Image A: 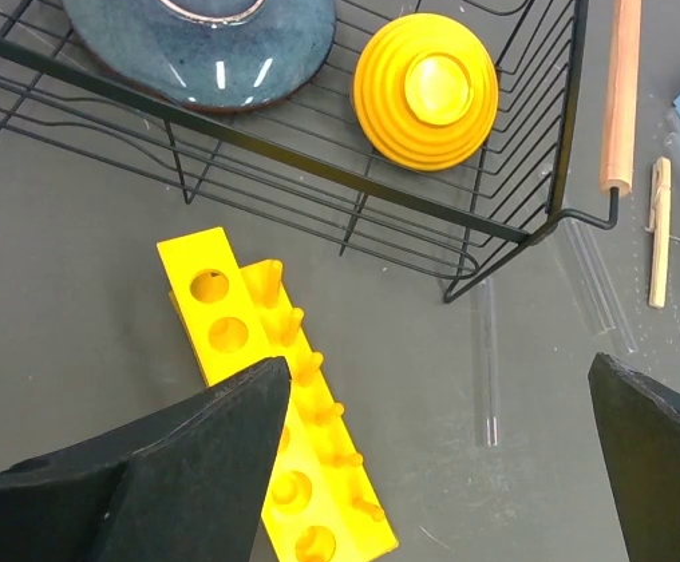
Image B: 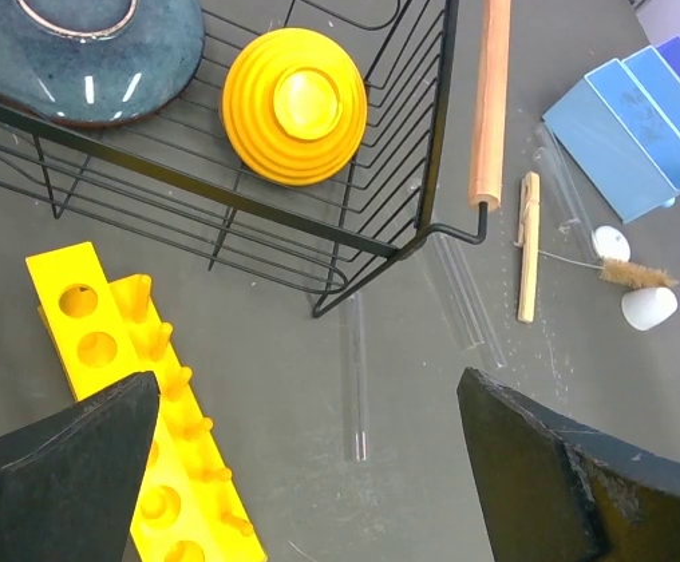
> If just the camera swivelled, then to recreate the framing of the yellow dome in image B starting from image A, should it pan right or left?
right
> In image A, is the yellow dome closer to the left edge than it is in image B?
no
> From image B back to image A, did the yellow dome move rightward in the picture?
yes
